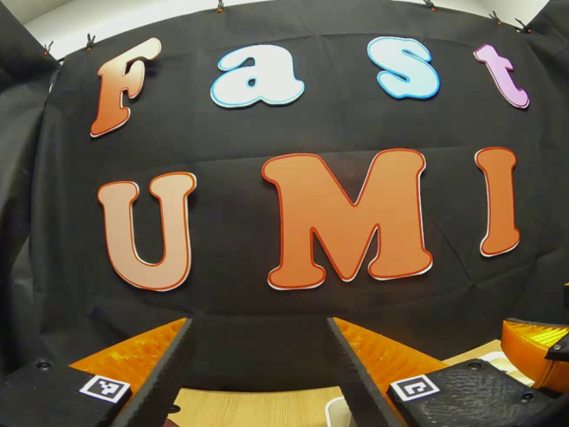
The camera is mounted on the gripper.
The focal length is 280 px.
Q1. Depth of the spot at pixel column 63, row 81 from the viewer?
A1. about 62 cm

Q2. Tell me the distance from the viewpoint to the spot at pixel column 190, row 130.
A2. about 59 cm

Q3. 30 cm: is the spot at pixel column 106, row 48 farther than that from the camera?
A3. yes

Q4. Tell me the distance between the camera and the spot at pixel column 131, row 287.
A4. about 60 cm

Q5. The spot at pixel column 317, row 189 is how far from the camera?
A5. about 57 cm

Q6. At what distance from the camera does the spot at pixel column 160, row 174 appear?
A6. about 59 cm

